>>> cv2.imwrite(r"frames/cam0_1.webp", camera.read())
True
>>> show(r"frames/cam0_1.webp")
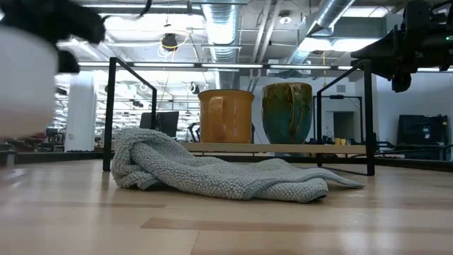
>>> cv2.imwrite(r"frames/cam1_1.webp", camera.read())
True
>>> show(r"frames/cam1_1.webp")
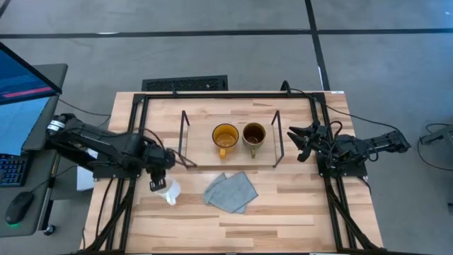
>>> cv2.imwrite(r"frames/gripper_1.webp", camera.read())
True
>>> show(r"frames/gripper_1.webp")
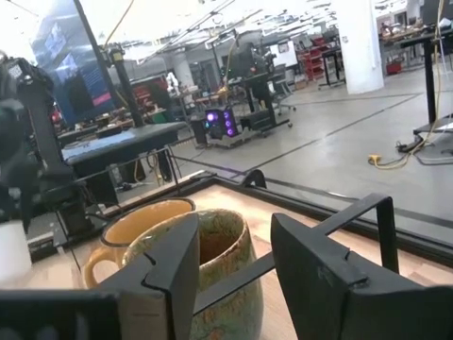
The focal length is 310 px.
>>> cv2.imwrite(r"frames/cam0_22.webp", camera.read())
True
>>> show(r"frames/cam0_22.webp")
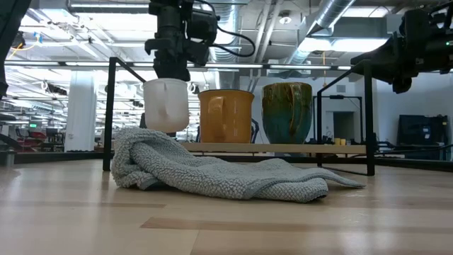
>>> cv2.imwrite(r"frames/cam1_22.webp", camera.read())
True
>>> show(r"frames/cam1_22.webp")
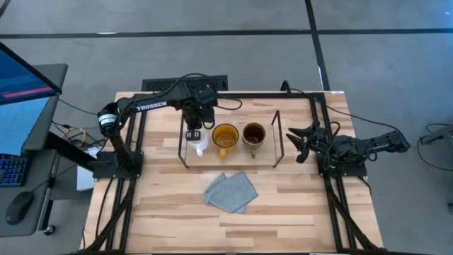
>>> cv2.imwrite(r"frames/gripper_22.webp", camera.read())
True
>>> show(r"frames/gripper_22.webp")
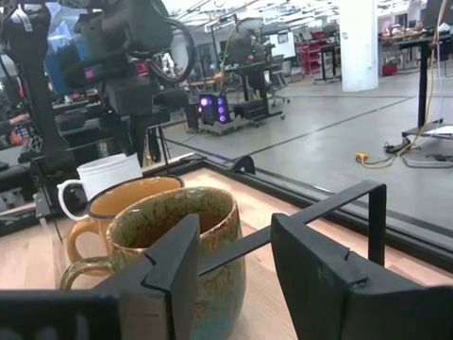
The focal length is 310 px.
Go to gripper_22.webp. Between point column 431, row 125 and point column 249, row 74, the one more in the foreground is point column 431, row 125.
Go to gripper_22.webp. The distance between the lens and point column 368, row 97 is 5.34 meters.
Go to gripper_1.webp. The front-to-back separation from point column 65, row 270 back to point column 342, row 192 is 2.08 meters.
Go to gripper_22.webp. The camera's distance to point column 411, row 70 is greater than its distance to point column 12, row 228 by 5.84 meters.
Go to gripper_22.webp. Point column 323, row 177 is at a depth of 2.91 meters.
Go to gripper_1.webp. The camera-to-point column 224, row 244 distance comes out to 0.28 meters.
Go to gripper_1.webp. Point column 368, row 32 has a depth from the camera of 5.27 meters.
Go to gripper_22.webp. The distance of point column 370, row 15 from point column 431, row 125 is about 2.86 meters.
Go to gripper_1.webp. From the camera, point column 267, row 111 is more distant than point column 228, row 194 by 4.38 meters.
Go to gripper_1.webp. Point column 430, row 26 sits 2.75 meters from the camera.
